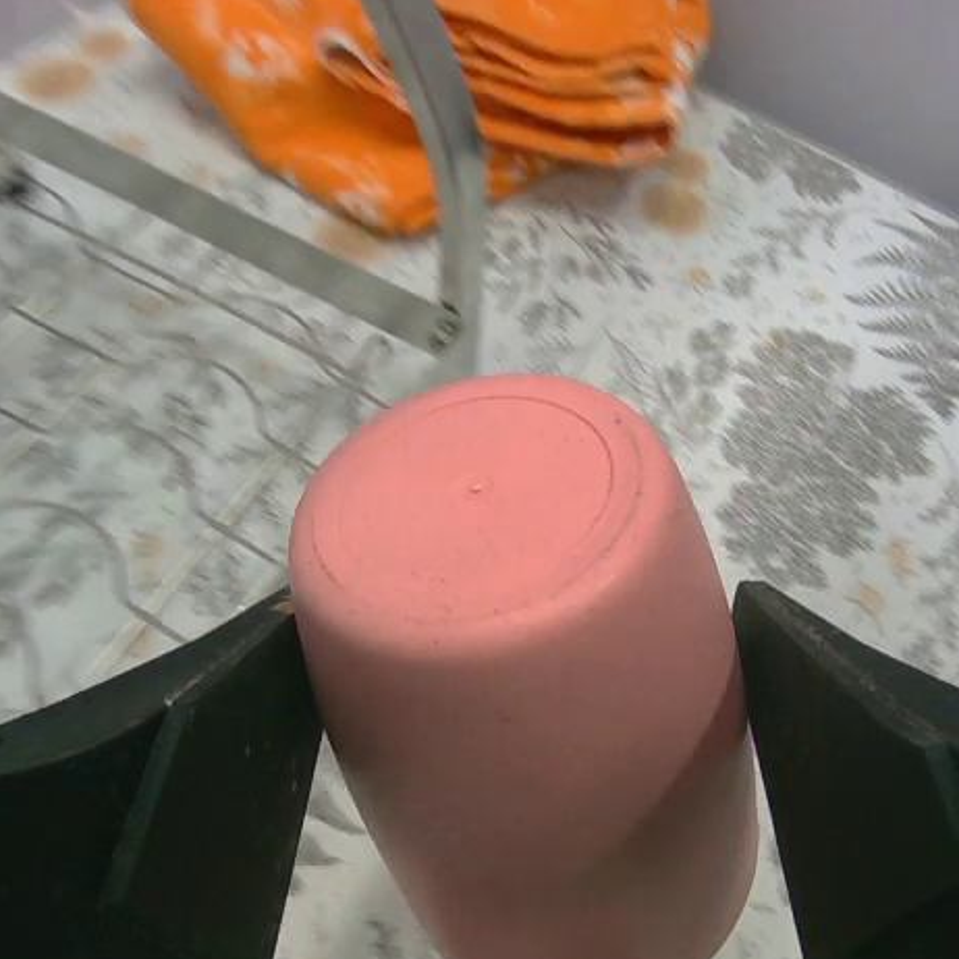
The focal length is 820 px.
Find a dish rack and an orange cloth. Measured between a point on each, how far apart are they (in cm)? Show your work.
Dish rack: pixel (1, 129), depth: about 35.7 cm
Orange cloth: pixel (337, 140), depth: about 43.2 cm
Gap in the image plane: about 13.4 cm
Depth gap = 43.2 - 35.7 = 7.5 cm
Straight-line distance = sqrt(gap in the image plane^2 + depth gap^2) = sqrt(13.4^2 + 7.5^2) = 15.4 cm
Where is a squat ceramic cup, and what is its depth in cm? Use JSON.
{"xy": [511, 600], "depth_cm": 9.4}
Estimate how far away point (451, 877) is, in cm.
11.7
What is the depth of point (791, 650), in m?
0.12
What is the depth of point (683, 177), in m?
0.48
